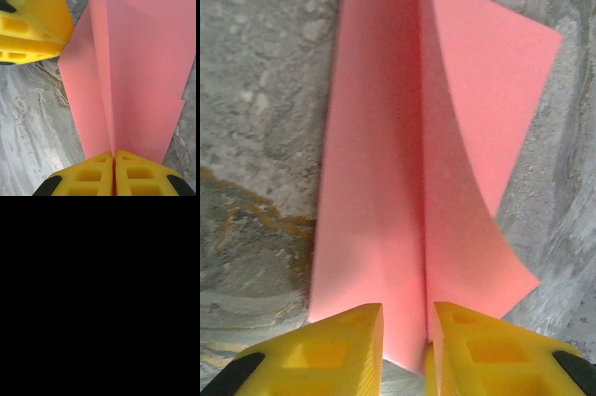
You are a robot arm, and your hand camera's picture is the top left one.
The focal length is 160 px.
[request] From the wrist camera, does the sheet located at x=144, y=61 show up left or right of the gripper?
A) left
B) right
[reply] B
[request] How far off is the sheet located at x=144, y=61 from whoever took this picture?
A) 15.8 cm
B) 11.0 cm
[reply] B
[request] Identify whether the end effector should move up or down in the wrist image to point at the sheet located at x=144, y=61.
A) up
B) down
[reply] A
